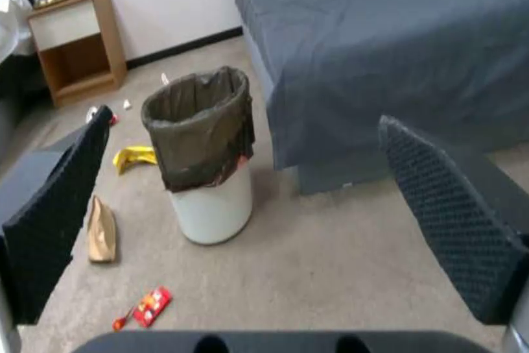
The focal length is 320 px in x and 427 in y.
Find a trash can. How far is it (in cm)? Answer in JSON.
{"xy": [198, 119], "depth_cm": 61.6}
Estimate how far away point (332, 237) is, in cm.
67.5
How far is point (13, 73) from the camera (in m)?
1.582
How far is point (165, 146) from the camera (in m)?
0.658
